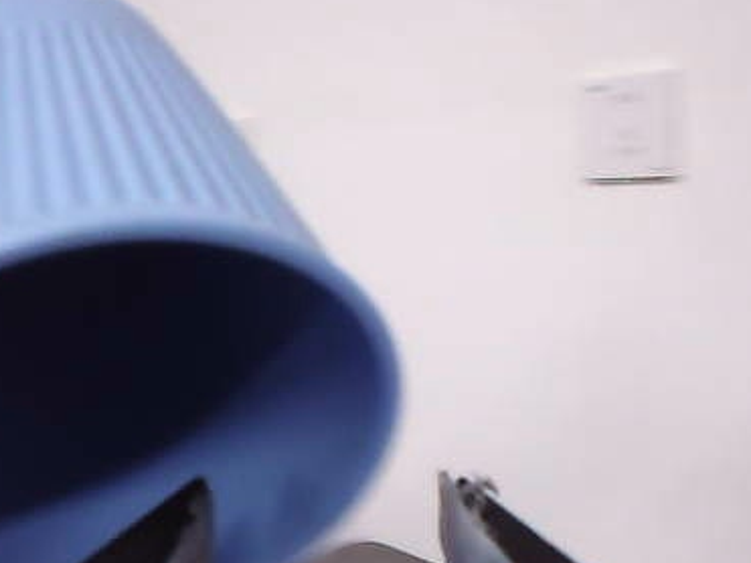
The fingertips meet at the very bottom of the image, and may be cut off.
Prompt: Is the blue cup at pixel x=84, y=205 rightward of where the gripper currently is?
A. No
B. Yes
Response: A

